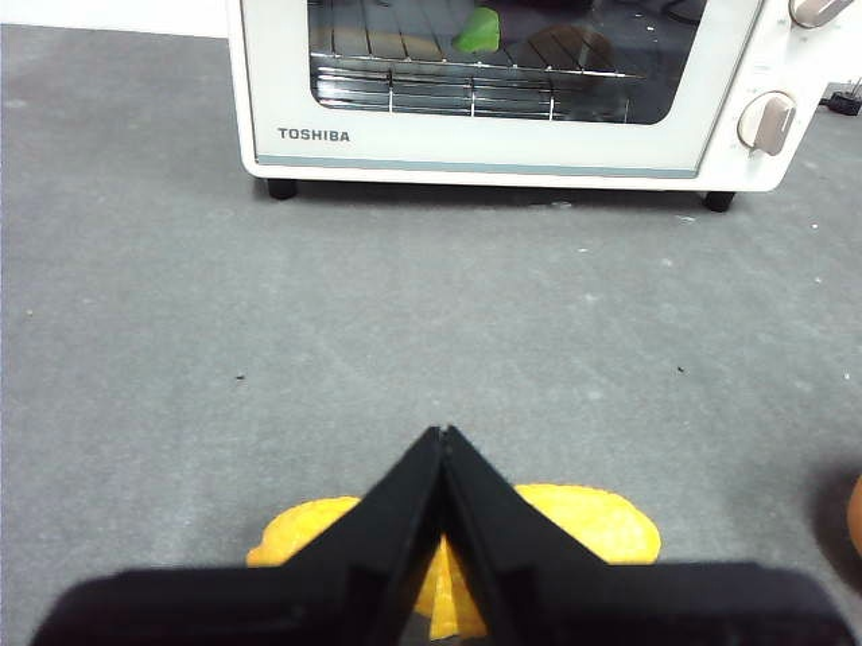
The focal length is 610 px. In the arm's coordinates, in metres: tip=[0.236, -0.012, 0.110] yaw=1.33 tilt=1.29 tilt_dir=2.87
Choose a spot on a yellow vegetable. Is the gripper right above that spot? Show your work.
Yellow vegetable: at (597, 517)
Spot straight below the gripper: below the picture
Error right in the picture ≈ 0.053 m
Error up in the picture ≈ 0.035 m
Picture right, in the arm's axes = (cos(yaw), sin(yaw)) = (cos(1.33), sin(1.33)) = (0.238, 0.971)
Picture up, in the arm's axes = (-sin(yaw), cos(yaw)) = (-0.971, 0.238)
Move = error right * picture right + error up * picture up = 0.053 * (0.238, 0.971) + 0.035 * (-0.971, 0.238) = (-0.021, 0.060) m
Target = tip + move = (0.236, -0.012) + (-0.021, 0.060) = (0.215, 0.048) m
Distance to move = sqrt((-0.021)^2 + 0.060^2) = 0.064 m
Lined up (within 0.02 m)? 0.064 >= 0.02, so no
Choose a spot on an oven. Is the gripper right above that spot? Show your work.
Oven: at (663, 94)
Spot straight below the gripper: below the picture
Error right in the picture ≈ 0.137 m
Error up in the picture ≈ 0.311 m
Picture right, in the arm's axes = (cos(yaw), sin(yaw)) = (cos(1.33), sin(1.33)) = (0.238, 0.971)
Picture up, in the arm's axes = (-sin(yaw), cos(yaw)) = (-0.971, 0.238)
Move = error right * picture right + error up * picture up = 0.137 * (0.238, 0.971) + 0.311 * (-0.971, 0.238) = (-0.269, 0.207) m
Target = tip + move = (0.236, -0.012) + (-0.269, 0.207) = (-0.033, 0.195) m
Distance to move = sqrt((-0.269)^2 + 0.207^2) = 0.339 m
Lined up (within 0.02 m)? 0.339 >= 0.02, so no
